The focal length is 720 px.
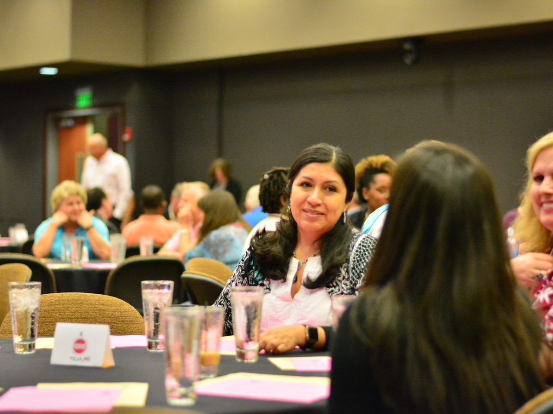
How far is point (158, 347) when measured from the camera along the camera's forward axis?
193 cm

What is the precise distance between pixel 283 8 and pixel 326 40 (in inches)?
28.9

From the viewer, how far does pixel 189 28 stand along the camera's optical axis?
9507mm

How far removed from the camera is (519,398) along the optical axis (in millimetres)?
1313

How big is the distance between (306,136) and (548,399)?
8161mm

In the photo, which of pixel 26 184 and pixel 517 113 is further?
pixel 26 184

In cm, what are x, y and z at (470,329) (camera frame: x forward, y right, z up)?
(126, 34, -21)

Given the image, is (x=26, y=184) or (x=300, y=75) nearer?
(x=300, y=75)

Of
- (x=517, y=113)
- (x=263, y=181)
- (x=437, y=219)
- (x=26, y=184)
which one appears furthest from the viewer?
(x=26, y=184)

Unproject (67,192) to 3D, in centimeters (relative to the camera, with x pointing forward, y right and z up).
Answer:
(563, -162, 11)

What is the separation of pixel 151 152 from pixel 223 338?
334 inches

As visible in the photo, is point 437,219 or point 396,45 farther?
point 396,45

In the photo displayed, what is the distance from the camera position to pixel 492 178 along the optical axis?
134 cm

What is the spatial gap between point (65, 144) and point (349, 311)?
1081 centimetres

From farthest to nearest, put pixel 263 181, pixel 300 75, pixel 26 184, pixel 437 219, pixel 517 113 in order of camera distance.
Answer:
pixel 26 184, pixel 300 75, pixel 517 113, pixel 263 181, pixel 437 219

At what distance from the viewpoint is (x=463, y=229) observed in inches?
50.0

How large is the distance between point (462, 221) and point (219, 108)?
29.5 ft

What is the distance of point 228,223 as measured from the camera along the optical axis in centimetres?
496

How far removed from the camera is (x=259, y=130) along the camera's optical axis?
969 cm

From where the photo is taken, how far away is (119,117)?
1054 cm

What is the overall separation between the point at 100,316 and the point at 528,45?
21.8 feet

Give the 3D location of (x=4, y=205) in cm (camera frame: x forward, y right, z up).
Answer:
(1217, -454, 3)

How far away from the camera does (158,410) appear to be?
108 centimetres
